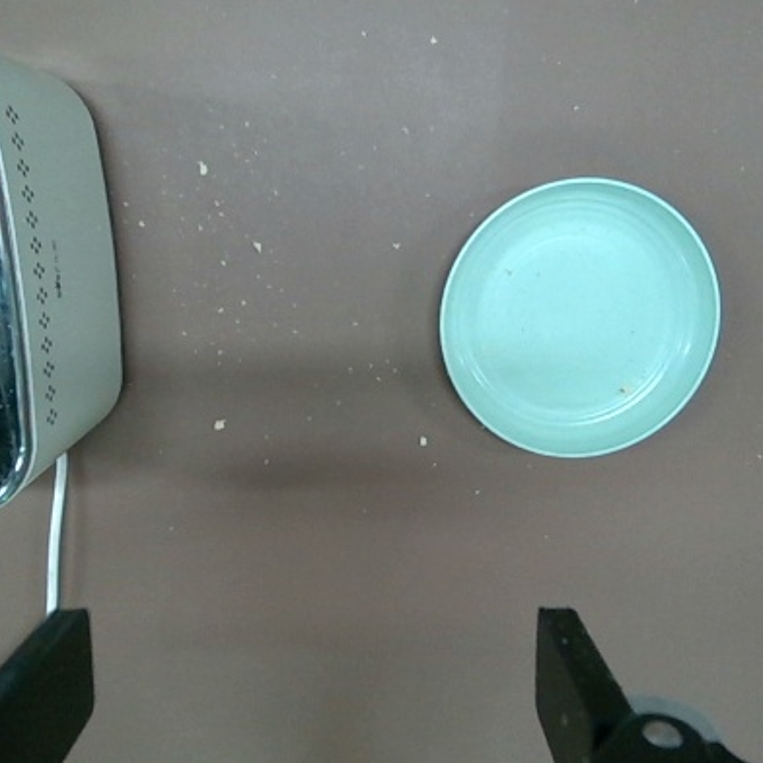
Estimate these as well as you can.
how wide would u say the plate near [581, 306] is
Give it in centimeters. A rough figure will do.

20 cm

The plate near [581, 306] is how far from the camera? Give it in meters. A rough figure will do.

0.54 m

